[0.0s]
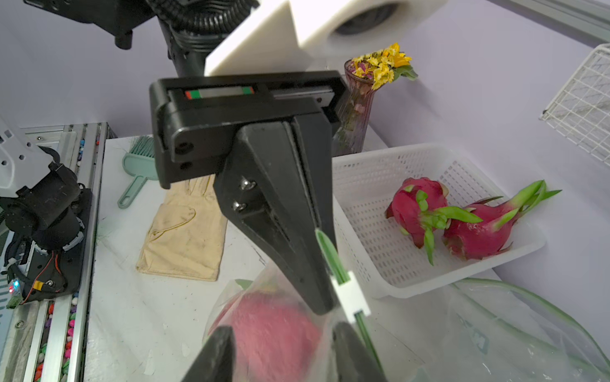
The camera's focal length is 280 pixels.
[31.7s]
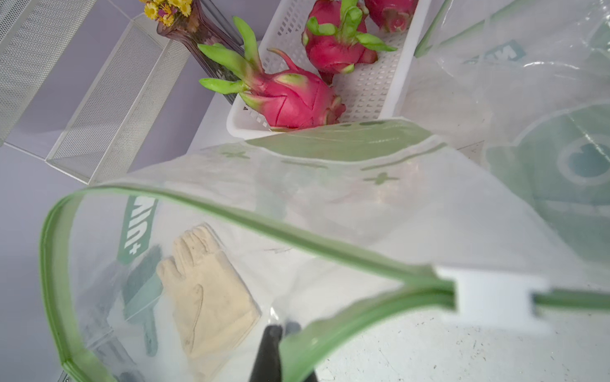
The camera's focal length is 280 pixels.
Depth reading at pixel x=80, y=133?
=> Approximately 0.501 meters.
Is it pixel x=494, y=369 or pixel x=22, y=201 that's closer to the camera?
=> pixel x=494, y=369
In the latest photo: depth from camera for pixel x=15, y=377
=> It's about 0.532 meters away.
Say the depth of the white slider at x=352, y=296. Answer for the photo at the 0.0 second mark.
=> 0.099 meters from the camera.
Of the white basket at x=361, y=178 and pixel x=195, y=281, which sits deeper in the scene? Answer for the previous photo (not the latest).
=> The white basket at x=361, y=178 sits farther back.
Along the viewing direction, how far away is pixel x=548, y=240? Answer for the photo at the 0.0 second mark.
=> Close to 0.524 meters.
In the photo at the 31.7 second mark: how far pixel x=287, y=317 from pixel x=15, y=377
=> I get 0.695 meters.
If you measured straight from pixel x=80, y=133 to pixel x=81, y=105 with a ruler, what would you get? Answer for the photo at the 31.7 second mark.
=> 0.052 meters or so.
